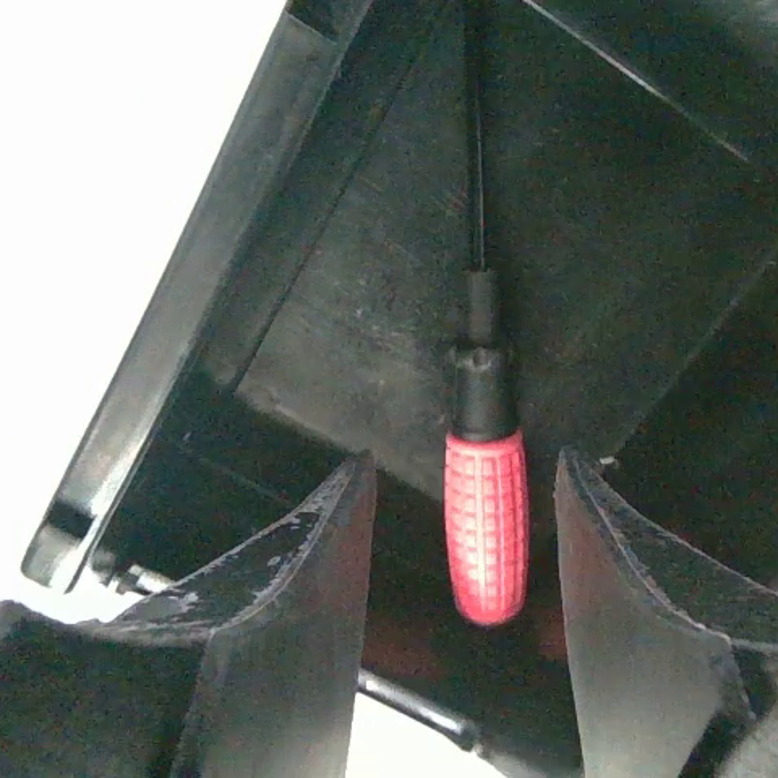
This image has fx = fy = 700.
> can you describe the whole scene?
two dark, worn gripper fingers come in from the bottom, on either side of a screwdriver's textured pinkish-red handle. its dark shaft points up toward the top of the view, over a scuffed black bin or tray. the area outside the bin is bright white, and there's a thin rod-like piece near the bottom.
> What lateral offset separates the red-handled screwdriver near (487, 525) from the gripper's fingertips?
Right: 0.5 centimetres
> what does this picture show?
it shows a screwdriver with a pinkish-red grip over a black bin-like surface, with two gripper fingers on either side of the handle.
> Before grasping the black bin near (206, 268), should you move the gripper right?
No
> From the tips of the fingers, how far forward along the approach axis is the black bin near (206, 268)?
0.9 centimetres
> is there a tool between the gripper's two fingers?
yes, a tool's handle is between the two fingers.
